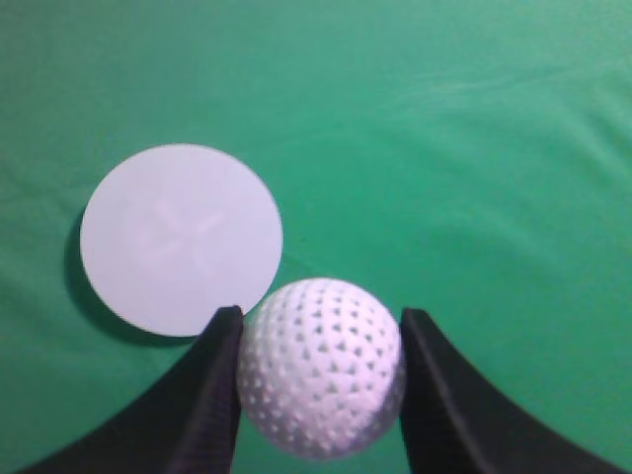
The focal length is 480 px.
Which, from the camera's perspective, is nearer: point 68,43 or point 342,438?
point 342,438

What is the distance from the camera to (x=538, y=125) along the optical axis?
1.016 feet

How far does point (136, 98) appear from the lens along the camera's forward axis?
31.7 cm

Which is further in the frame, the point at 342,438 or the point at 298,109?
the point at 298,109

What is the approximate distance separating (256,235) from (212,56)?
0.12 metres

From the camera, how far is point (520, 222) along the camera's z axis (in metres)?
0.31

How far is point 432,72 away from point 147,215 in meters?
0.20

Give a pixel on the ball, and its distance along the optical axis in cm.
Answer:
(322,367), 9.7 cm

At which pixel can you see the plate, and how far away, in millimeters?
[181, 239], 303 millimeters

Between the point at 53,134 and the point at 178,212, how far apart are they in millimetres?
97

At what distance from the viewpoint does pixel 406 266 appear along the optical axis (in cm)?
30.7

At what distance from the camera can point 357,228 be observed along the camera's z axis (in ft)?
1.01

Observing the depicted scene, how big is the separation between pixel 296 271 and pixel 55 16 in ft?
0.75

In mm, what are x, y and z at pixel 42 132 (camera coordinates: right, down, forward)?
(-176, -56, 315)

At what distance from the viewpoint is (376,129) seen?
312 millimetres

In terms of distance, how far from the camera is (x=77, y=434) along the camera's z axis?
30.1cm

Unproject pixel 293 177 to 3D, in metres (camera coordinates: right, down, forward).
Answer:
(-0.014, -0.027, 0.312)

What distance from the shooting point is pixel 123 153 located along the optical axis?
31.4 cm
